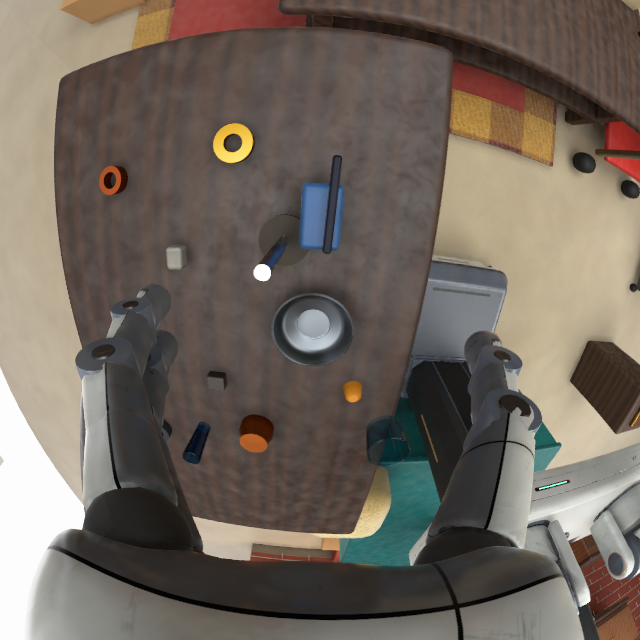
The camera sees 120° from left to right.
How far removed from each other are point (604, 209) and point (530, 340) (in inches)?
34.30

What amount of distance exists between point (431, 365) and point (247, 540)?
269.2 cm

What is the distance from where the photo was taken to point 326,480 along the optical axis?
26.62 inches

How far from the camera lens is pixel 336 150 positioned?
377mm

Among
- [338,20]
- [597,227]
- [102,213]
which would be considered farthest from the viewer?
[597,227]

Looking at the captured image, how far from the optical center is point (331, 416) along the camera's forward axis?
579mm

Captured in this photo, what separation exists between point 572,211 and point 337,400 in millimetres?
1504

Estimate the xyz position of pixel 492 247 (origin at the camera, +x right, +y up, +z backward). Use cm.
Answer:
(77.8, 32.7, -120.3)

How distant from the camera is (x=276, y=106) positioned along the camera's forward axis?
0.349 meters

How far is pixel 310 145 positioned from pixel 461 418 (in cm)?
83.9

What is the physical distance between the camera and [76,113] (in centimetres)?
32.6

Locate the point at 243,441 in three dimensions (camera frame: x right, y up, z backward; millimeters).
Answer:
(-149, -237, -552)

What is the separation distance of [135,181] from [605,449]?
388.8cm

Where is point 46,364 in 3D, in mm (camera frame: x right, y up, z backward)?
(-1983, -323, -1574)

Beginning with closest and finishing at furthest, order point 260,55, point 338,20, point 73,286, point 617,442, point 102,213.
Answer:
point 260,55
point 102,213
point 73,286
point 338,20
point 617,442

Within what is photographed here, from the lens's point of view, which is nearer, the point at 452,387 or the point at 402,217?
the point at 402,217

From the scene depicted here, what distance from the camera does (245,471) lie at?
2.199 feet

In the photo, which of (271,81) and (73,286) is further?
(73,286)

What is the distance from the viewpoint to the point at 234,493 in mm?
721

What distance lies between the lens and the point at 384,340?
50.3 centimetres

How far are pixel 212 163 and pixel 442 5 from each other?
0.764 metres

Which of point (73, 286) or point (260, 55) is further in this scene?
point (73, 286)

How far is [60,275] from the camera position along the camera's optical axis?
128.7cm
